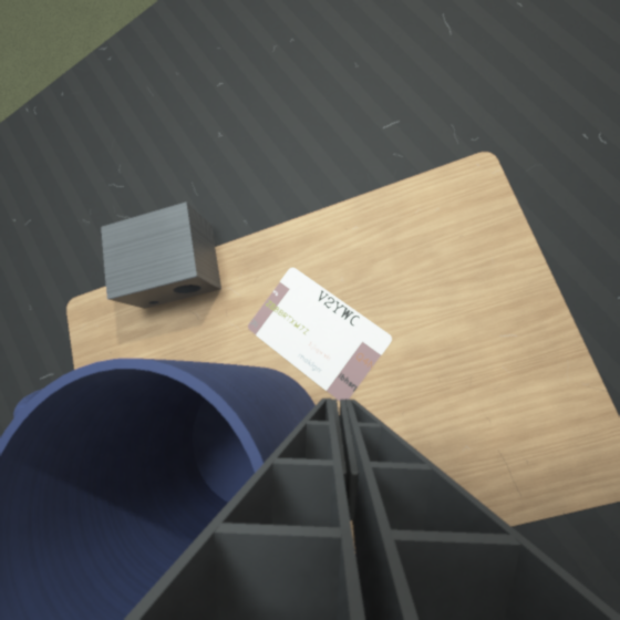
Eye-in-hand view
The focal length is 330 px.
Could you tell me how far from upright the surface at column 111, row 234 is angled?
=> 90°
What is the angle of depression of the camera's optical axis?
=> 77°
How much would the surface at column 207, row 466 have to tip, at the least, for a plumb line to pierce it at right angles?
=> 0°
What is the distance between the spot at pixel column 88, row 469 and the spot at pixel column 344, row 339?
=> 15.0 cm
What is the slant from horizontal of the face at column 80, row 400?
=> 89°
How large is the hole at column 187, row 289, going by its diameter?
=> 1.8 cm
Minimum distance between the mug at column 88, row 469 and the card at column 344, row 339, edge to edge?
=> 0.8 cm
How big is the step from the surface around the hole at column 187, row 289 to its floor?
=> 0.5 cm
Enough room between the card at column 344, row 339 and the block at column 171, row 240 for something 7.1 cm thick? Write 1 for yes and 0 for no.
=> 0
